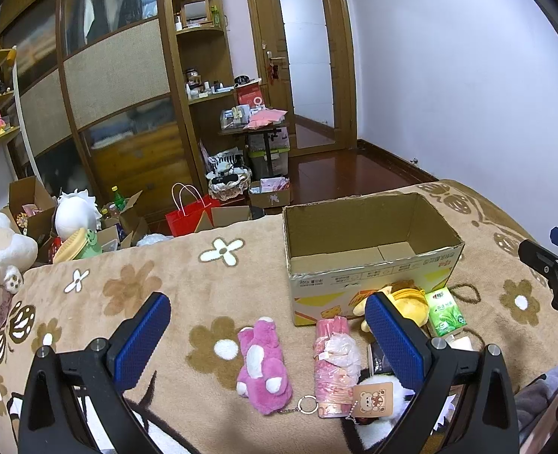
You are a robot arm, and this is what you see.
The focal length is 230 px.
Input: As seen in the photo, which lies farther from the camera: the pink wrapped toy at <333, 362> or the red bag at <191, 215>? Reply in plain English.
Output: From the camera's viewpoint, the farther of the pink wrapped toy at <333, 362> and the red bag at <191, 215> is the red bag.
Input: As seen in the photo, which lies farther from the camera: the point at <307, 46> or the brown flowered blanket at <196, 283>? Reply in plain English.
Output: From the camera's viewpoint, the farther of the point at <307, 46> and the brown flowered blanket at <196, 283> is the point at <307, 46>.
Input: As seen in the photo, which lies farther from the camera: the door at <305, 64> or the empty open cardboard box at <369, 241>? Reply in plain English.
Output: From the camera's viewpoint, the farther of the door at <305, 64> and the empty open cardboard box at <369, 241> is the door.
Input: As seen in the photo, which lies farther from the camera: the point at <438, 306> or the point at <385, 50>? Reply in plain English.
Output: From the camera's viewpoint, the farther of the point at <438, 306> and the point at <385, 50> is the point at <385, 50>.
Input: As seen in the photo, which lies farther from the camera: the point at <447, 239> or the point at <346, 383>? Reply in plain English.
Output: From the camera's viewpoint, the farther of the point at <447, 239> and the point at <346, 383> is the point at <447, 239>.
Input: As seen in the photo, which lies farther from the camera: the pink plush bear at <262, 360> or the point at <129, 227>? Reply in plain English.
Output: From the camera's viewpoint, the farther of the pink plush bear at <262, 360> and the point at <129, 227> is the point at <129, 227>.
